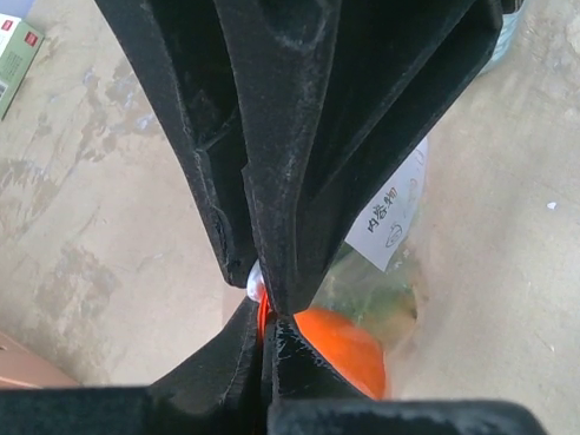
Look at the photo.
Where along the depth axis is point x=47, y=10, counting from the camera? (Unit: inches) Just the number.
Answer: 21.5
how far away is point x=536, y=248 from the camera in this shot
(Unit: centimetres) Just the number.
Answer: 31.6
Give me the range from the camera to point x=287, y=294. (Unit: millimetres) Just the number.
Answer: 102
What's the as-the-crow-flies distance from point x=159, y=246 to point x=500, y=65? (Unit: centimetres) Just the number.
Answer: 32.1
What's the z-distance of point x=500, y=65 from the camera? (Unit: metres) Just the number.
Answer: 0.356
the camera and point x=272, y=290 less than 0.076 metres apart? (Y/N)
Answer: N
